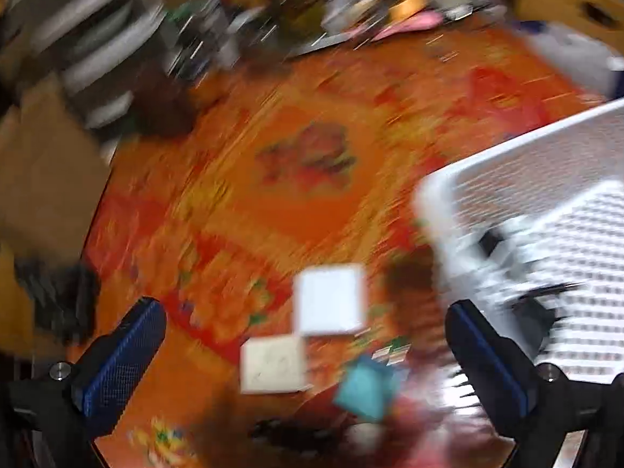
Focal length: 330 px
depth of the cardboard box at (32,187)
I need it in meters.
Along the camera's viewing axis, the cardboard box at (32,187) is 0.327 meters out.
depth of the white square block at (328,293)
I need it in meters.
Along the camera's viewing axis, the white square block at (328,293) is 0.264 meters out.
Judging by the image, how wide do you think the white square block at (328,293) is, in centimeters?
The white square block at (328,293) is approximately 5.9 centimeters in width.
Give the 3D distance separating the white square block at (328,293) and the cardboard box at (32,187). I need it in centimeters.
The segment joining the white square block at (328,293) and the cardboard box at (32,187) has a length of 39.9 centimeters.
